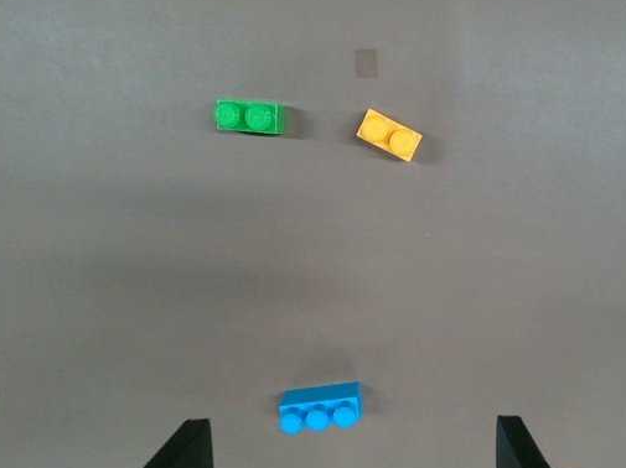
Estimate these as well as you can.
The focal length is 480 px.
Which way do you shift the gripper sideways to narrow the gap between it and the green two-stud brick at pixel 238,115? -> Left
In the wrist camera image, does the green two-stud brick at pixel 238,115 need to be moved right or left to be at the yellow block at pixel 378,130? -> Right
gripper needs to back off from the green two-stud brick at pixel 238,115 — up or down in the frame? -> Down
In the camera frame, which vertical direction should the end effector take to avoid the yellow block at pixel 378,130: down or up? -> Down
